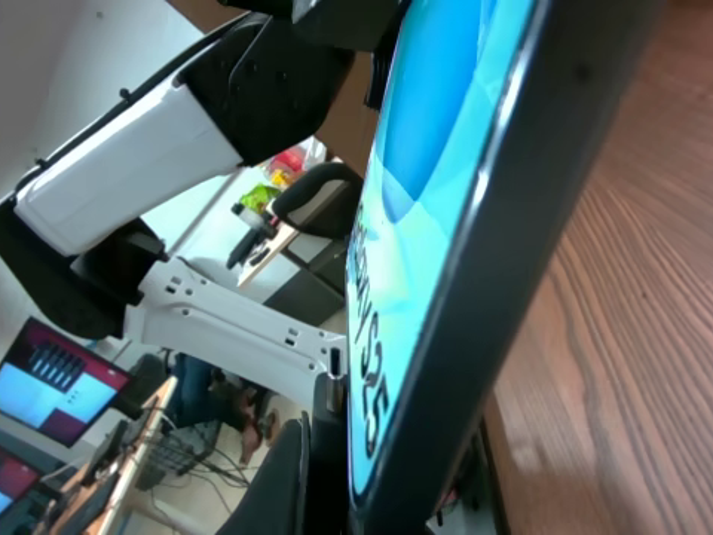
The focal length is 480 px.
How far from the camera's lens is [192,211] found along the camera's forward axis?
112.79 inches

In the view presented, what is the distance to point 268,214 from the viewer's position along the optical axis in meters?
2.366

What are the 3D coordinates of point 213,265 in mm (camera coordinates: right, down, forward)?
(-888, -14, 2935)

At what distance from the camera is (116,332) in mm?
385

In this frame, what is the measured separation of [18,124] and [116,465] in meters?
2.049

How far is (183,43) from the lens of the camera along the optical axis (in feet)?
7.745

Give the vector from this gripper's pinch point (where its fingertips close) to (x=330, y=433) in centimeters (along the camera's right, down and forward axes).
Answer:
(0.1, -0.8, -1.8)

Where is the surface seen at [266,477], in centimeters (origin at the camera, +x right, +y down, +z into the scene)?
(-1.3, 3.0, 6.8)

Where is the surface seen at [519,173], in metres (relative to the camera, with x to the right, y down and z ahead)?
(0.013, -0.008, 0.040)

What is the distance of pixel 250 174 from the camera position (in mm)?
2700

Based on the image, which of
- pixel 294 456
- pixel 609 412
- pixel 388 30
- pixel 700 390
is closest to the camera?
pixel 294 456

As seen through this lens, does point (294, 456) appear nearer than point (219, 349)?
Yes

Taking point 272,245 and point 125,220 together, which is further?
point 272,245

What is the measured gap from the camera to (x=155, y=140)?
0.861 ft

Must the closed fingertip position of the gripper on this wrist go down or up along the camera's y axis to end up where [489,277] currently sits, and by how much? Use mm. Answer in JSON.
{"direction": "up", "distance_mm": 34}

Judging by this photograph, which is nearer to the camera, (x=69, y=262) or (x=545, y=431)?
(x=69, y=262)

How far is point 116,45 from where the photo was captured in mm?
2326

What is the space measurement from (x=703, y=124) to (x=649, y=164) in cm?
6.1

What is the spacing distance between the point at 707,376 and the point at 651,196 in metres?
0.223

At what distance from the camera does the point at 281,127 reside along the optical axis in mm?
237

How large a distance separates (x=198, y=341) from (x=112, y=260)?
0.094m

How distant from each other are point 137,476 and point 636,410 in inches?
52.75

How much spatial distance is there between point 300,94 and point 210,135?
0.190 ft

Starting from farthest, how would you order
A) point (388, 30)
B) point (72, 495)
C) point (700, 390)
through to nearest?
point (72, 495) > point (700, 390) > point (388, 30)

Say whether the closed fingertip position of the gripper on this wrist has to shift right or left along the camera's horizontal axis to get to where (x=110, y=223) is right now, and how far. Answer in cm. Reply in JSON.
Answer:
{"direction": "left", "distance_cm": 15.9}

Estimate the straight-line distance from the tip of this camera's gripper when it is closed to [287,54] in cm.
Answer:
17.9

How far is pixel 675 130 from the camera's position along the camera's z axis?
557 millimetres
